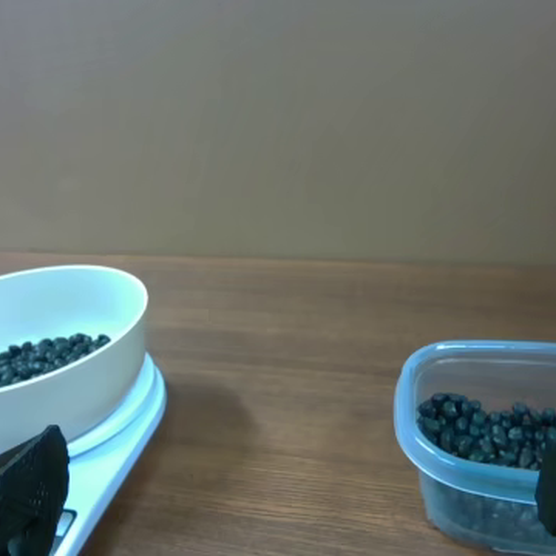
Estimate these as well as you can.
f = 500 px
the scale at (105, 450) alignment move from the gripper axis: Left: 136 mm, down: 168 mm
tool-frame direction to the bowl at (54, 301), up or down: Down
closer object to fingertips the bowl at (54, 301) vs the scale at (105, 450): The scale
